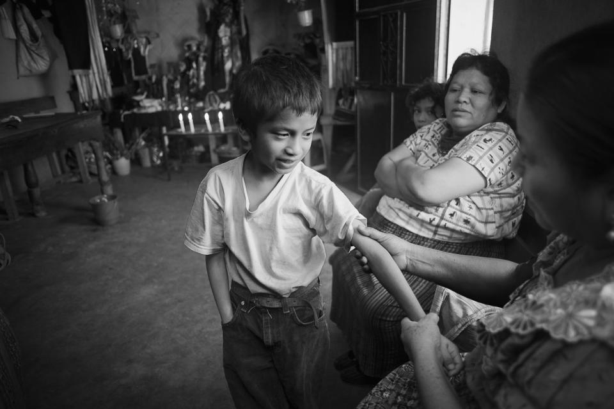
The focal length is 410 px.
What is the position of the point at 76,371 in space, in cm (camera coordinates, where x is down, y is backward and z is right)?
(90, -218, -124)

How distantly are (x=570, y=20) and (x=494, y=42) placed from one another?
2.10ft

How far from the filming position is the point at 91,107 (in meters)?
6.23

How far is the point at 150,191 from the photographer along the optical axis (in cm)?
530

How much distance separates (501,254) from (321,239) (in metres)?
1.00

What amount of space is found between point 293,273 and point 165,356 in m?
1.38

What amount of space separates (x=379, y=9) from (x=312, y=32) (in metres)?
2.18

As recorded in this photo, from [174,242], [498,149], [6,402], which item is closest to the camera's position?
[6,402]

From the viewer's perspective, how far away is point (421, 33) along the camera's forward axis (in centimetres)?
321

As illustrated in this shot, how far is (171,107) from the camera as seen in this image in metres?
6.11

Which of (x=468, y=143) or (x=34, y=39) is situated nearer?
(x=468, y=143)

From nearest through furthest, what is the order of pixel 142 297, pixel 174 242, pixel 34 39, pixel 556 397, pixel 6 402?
pixel 556 397
pixel 6 402
pixel 142 297
pixel 174 242
pixel 34 39

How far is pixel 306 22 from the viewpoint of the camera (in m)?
5.36

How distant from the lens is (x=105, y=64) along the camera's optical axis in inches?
230

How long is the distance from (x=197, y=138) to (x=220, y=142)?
15.2 inches

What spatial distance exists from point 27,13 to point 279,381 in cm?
590

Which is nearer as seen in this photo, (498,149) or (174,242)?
(498,149)

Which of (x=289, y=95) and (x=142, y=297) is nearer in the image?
(x=289, y=95)

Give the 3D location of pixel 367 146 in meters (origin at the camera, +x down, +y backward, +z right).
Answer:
(-0.61, -4.29, 0.64)

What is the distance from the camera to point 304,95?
1.14 m

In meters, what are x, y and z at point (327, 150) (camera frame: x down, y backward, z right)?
(-0.72, -5.35, 0.27)

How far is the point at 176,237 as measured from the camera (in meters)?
3.88

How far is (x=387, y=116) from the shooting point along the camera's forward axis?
3.85 m
